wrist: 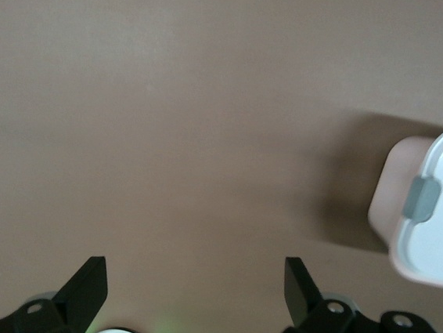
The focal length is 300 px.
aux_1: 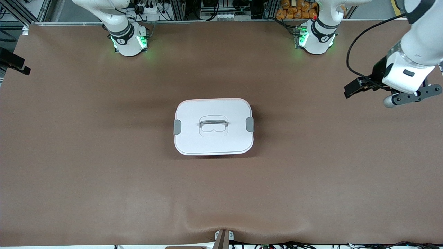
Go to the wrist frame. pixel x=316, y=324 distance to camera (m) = 0.097
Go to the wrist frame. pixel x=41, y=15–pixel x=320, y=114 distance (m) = 0.530
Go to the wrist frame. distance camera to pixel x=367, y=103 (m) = 0.547
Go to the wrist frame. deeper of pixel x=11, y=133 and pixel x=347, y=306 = pixel x=11, y=133
